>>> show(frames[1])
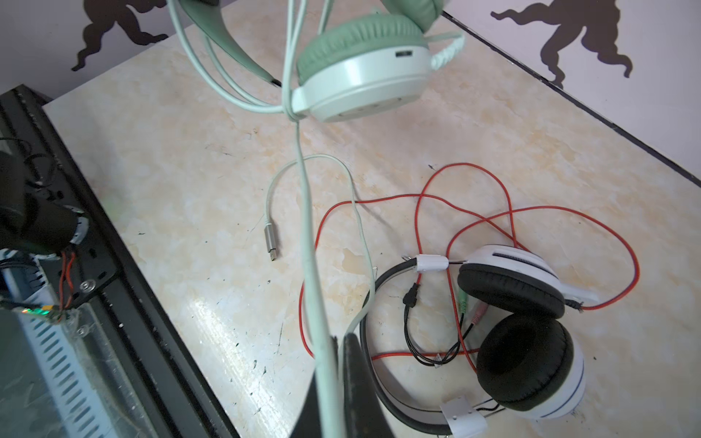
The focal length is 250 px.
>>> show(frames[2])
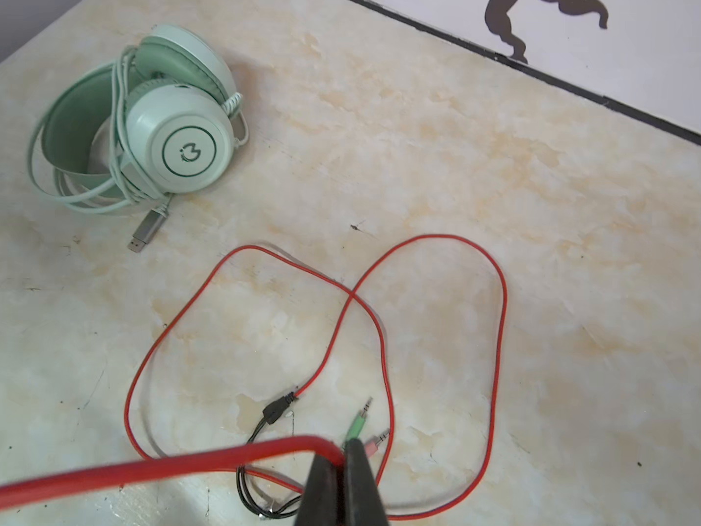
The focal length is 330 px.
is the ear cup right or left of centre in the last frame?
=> left
